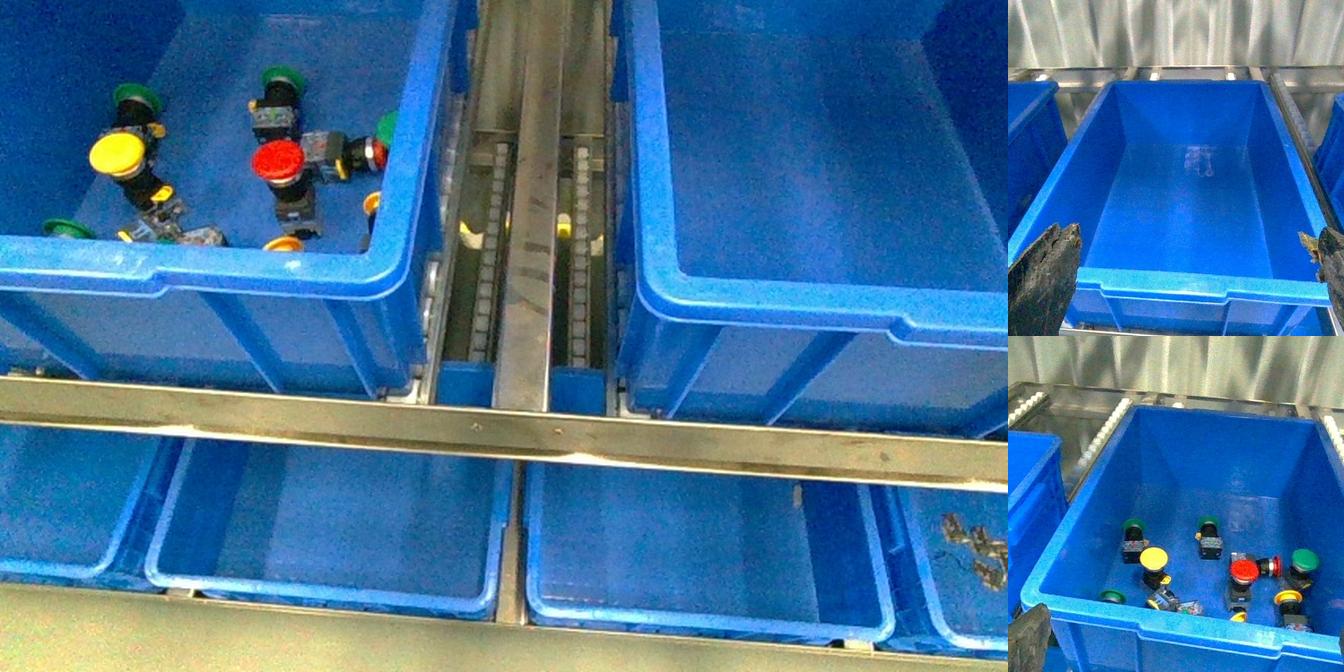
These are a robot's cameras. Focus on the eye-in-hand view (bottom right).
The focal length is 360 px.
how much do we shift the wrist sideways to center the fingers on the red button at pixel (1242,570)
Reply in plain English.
Measured left/right from the fingertips, the red button at pixel (1242,570) sits 4.3 inches to the right.
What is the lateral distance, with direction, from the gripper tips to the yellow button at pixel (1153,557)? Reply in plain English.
Lining my fingers up with the yellow button at pixel (1153,557) takes a sideways move of 0.8 inches to the left.
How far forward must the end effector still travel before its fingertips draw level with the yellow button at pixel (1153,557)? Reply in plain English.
The approach depth from the fingertips to the yellow button at pixel (1153,557) is about 14.8 inches.
